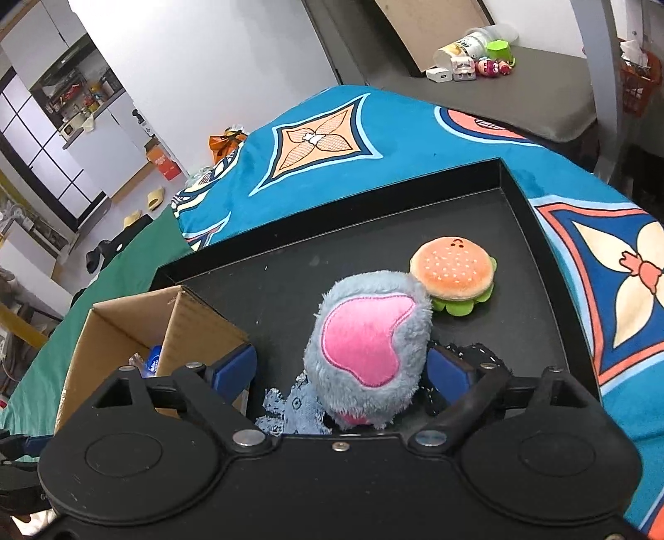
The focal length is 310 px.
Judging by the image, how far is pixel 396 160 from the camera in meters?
0.341

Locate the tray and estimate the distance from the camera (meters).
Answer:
(415,183), 0.259 meters

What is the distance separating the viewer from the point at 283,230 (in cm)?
30.6

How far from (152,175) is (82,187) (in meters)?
1.060

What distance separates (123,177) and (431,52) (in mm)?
2617

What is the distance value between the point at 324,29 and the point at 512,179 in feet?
4.893

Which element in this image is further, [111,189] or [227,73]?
[111,189]

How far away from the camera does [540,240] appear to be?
0.190 meters

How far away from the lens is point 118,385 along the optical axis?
0.072m

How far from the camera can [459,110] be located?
1.350 feet

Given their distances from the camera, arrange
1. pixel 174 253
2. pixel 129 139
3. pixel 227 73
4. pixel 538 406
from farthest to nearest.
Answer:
pixel 129 139, pixel 227 73, pixel 174 253, pixel 538 406

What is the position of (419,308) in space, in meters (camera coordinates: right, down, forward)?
(0.040, 0.019, 0.157)

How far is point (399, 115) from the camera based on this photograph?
0.389 meters

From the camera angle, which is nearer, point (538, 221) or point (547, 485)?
point (547, 485)

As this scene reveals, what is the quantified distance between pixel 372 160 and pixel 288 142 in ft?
0.599

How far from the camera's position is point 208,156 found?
138.6 centimetres

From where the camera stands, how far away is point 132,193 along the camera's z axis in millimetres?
2104

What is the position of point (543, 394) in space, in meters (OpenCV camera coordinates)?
(0.056, 0.034, 0.068)
